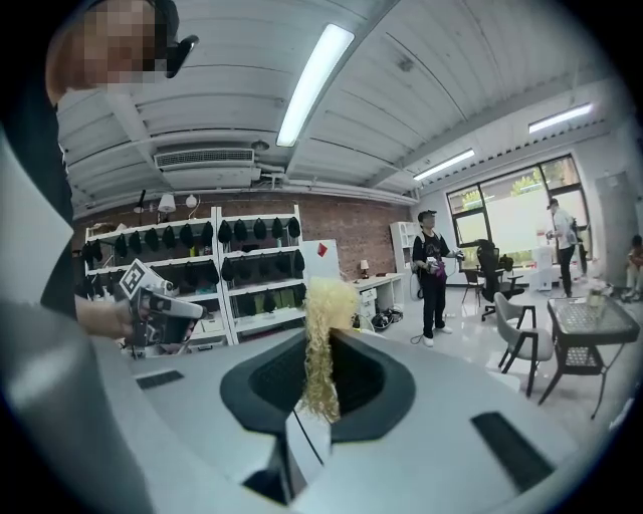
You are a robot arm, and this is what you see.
In this image, the depth of the sponge seen at (x=322, y=322) is roughly 0.10m.
In this image, the depth of pixel (x=208, y=376) is roughly 0.04m.
Along the camera's viewing axis, pixel (x=386, y=278) is 2.69m out.
Comparing how far pixel (x=439, y=263) and pixel (x=438, y=180) are from the camera, the nearer is pixel (x=439, y=263).
The estimated depth of pixel (x=216, y=292) from the camera is 1.49m.
Of pixel (x=418, y=201) and pixel (x=258, y=210), the shallower in depth is pixel (x=258, y=210).
